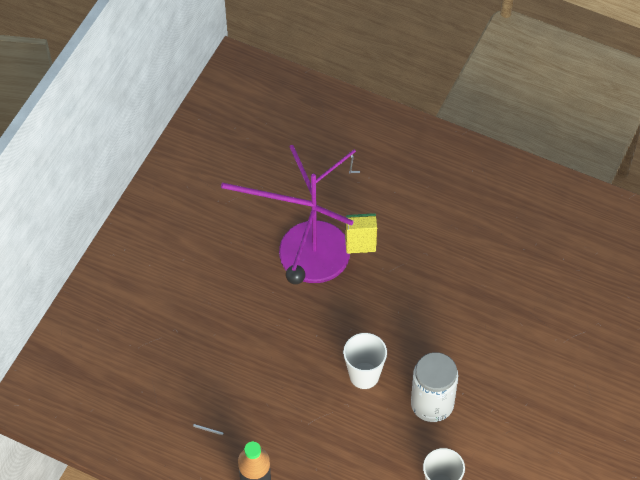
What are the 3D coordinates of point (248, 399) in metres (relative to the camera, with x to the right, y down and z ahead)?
(-0.144, 0.321, 3.332)

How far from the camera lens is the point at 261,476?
3125 mm

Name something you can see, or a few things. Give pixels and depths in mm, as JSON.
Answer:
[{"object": "bottle", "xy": [254, 463], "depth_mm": 3096}, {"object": "jar", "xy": [434, 387], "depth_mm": 3180}]

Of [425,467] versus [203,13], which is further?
[203,13]

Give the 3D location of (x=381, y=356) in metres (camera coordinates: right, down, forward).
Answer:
(0.123, 0.233, 3.308)

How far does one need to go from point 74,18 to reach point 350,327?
1650mm

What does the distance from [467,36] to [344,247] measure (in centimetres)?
129.9

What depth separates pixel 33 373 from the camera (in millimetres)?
3365

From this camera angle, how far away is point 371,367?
3.363m

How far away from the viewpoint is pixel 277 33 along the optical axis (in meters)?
4.613

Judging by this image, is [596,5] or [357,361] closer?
[357,361]

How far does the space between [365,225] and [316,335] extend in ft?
0.836

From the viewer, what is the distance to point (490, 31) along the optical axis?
4.030 metres

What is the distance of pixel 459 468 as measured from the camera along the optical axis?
3176 mm

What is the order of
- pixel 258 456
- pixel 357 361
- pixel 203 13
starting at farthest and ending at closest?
pixel 203 13, pixel 357 361, pixel 258 456

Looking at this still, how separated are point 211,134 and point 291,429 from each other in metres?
0.740

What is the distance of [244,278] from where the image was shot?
3.478m

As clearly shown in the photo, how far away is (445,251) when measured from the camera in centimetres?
351.0
